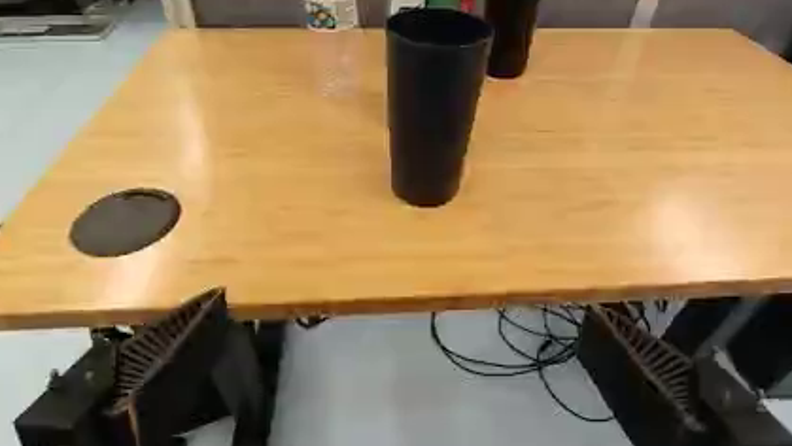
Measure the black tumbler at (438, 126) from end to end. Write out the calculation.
True size ≈ 18.1 cm
Opposite edges: (438, 8), (438, 205)
Apparent size = 205 − 8 = 197 px
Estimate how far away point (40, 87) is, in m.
2.142
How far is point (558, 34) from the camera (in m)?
0.831
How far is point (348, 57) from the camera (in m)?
0.584
